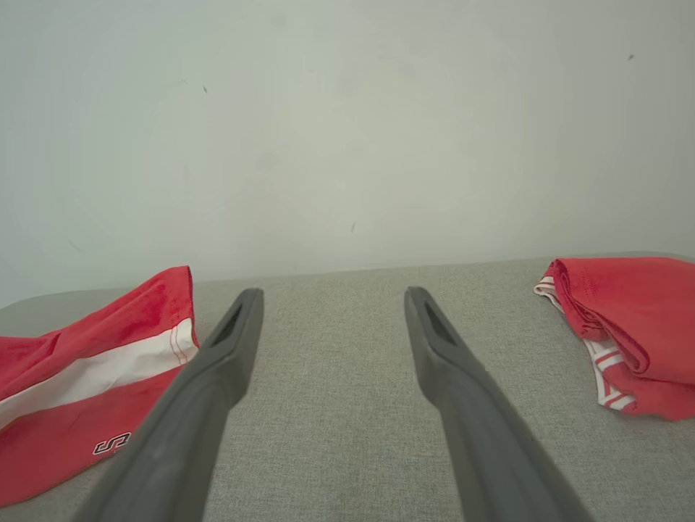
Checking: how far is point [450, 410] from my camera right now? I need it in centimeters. About 7.4 cm.
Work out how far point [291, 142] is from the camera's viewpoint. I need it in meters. Around 0.508 m.
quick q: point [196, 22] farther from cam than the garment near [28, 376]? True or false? true
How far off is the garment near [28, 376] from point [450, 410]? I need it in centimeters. I'd say 29.7 cm.
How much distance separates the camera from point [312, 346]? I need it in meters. I'd estimate 0.320 m.
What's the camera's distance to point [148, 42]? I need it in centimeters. Roughly 46.5 cm from the viewpoint.
